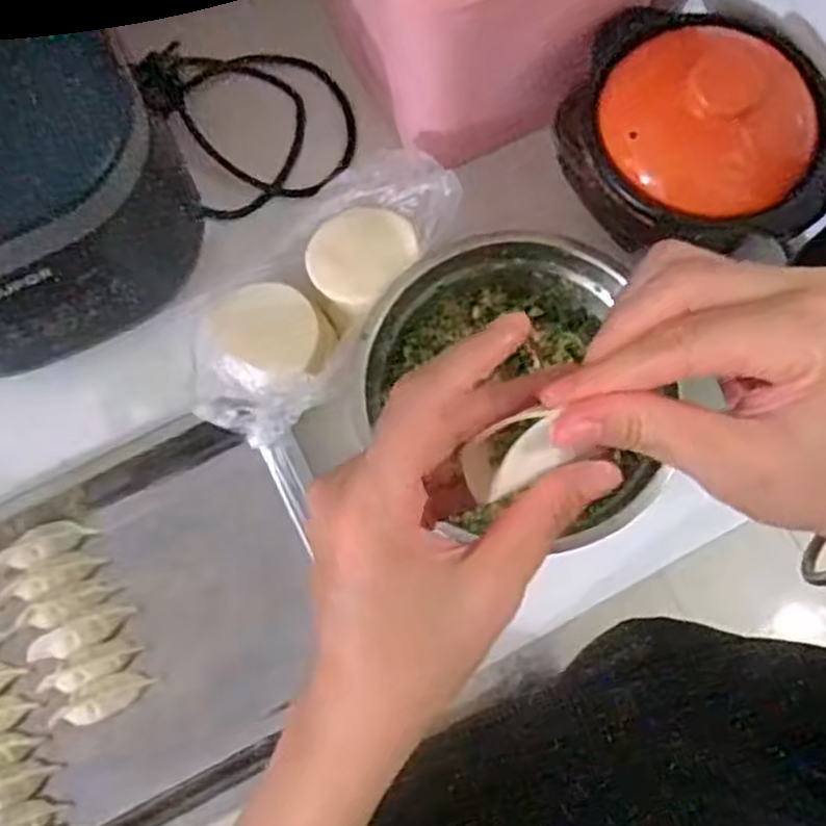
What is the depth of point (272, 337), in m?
0.581
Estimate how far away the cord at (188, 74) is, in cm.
67.1
